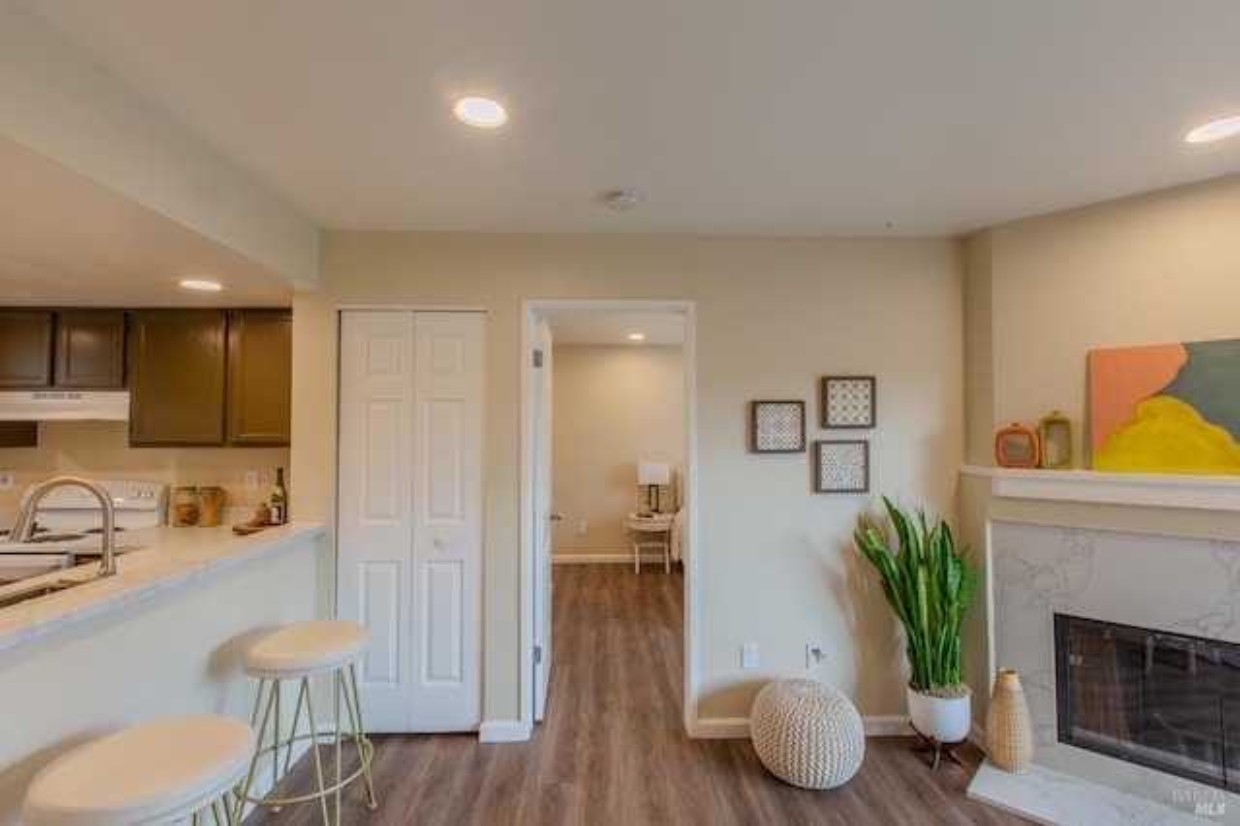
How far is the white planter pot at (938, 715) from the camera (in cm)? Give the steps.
Opposite edges: (907, 715), (971, 715)
Physical span ≈ 28.1 cm
Span in pixels = 971 - 907 = 64 px
Focal length ≈ 520 px
Distance = focal length * physical span / span in pixels = 520 * 28.1 / 64 = 228.3 cm
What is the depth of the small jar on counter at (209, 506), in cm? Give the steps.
Opposite edges: (211, 485), (211, 527)
Physical span ≈ 24.5 cm
Span in pixels = 527 - 485 = 42 px
Distance = focal length * physical span / span in pixels = 520 * 24.5 / 42 = 303.3 cm
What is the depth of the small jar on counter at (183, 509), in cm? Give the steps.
Opposite edges: (184, 486), (184, 527)
Physical span ≈ 24.0 cm
Span in pixels = 527 - 486 = 41 px
Distance = focal length * physical span / span in pixels = 520 * 24.0 / 41 = 304.4 cm
